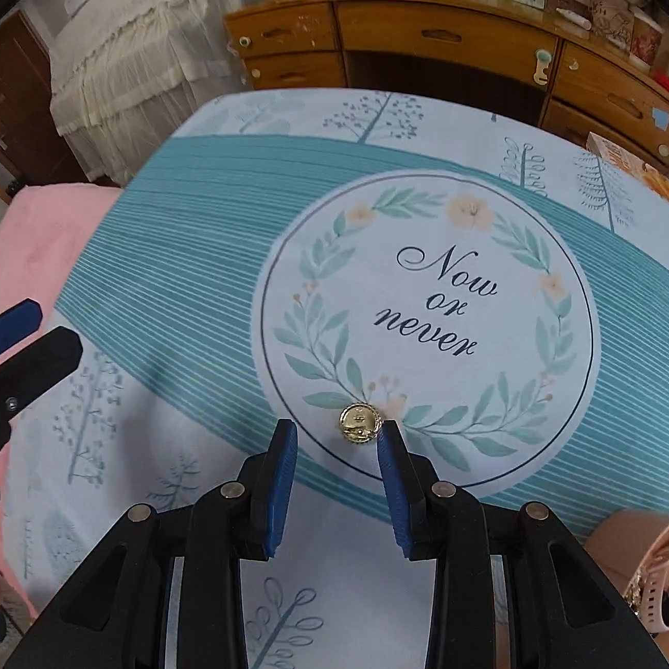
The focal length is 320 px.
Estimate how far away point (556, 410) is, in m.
0.127
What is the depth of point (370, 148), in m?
0.199
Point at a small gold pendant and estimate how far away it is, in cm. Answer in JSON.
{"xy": [361, 421], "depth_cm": 14.1}
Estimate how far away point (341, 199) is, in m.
0.185
